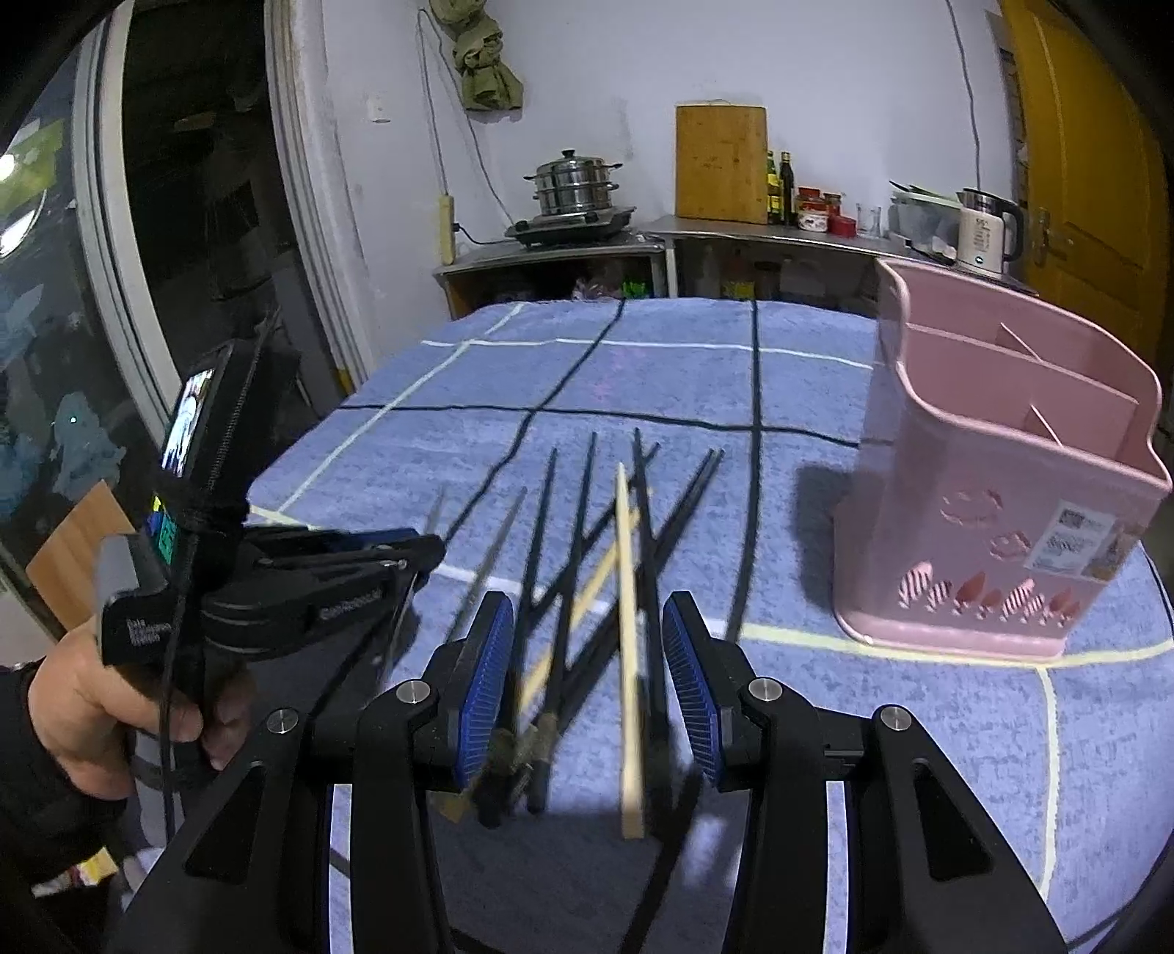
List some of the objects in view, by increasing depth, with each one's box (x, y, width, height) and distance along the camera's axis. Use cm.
light wooden chopstick: [616, 462, 29, 378], 13.4 cm
black chopstick: [473, 448, 85, 380], 13.7 cm
black chopstick: [632, 429, 40, 405], 14.4 cm
black chopstick: [528, 433, 69, 381], 15.0 cm
clear drinking glass: [856, 203, 27, 35], 101.2 cm
dark glass bottle: [779, 151, 17, 76], 110.0 cm
stainless steel steamer pot: [524, 150, 98, 66], 113.1 cm
wooden cutting board: [676, 104, 92, 121], 116.3 cm

